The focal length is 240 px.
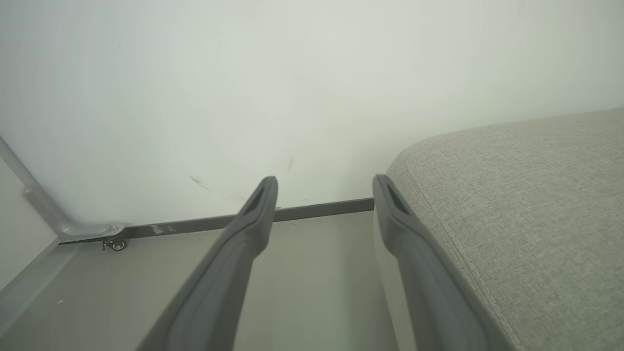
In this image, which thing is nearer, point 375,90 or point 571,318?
point 571,318

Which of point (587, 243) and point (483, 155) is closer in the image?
point (587, 243)

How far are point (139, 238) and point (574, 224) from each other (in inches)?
39.77

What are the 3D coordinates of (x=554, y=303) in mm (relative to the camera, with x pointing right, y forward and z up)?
(151, 146, -70)

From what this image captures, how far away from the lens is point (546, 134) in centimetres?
27.5

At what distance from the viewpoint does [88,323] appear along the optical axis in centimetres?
56.7

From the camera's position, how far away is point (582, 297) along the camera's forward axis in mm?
141

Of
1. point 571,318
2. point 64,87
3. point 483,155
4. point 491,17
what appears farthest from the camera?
point 64,87

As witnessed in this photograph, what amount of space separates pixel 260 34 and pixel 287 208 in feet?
1.488

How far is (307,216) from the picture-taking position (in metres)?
0.765

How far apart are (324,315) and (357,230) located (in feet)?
0.856

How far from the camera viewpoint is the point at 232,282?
0.223ft

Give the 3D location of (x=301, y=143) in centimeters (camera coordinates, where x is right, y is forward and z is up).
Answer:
(-3.4, 62.2, 12.9)

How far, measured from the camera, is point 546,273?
15.9cm

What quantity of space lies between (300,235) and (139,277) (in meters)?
0.472

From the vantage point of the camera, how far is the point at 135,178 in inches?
26.80

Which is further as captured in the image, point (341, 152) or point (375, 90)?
point (341, 152)

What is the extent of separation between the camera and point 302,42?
1.605 ft

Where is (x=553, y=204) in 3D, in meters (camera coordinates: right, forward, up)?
(0.195, 0.192, -0.009)

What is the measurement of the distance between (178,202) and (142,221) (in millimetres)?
164

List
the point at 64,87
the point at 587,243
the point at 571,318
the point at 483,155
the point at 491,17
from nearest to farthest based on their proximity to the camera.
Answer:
the point at 571,318 → the point at 587,243 → the point at 483,155 → the point at 491,17 → the point at 64,87

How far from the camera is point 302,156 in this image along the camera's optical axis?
642 millimetres

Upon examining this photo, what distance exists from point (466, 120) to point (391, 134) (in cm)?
18.1
